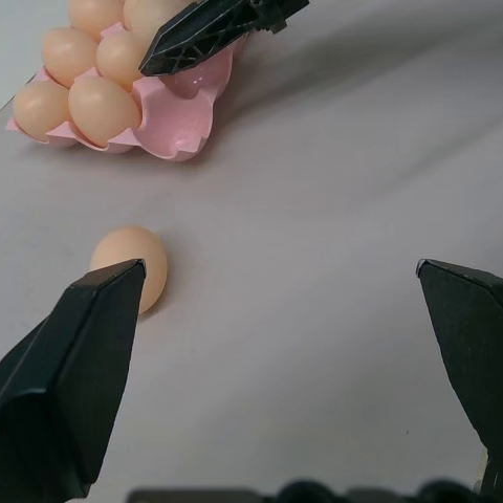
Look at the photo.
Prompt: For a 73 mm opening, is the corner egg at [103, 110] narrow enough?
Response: Yes.

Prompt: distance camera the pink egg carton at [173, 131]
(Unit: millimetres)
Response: The pink egg carton at [173, 131] sits about 266 mm away.

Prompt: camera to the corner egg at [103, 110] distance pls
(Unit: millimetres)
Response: The depth is 246 mm.

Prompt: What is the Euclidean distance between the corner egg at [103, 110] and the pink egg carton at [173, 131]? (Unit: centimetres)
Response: It's about 4.4 cm.

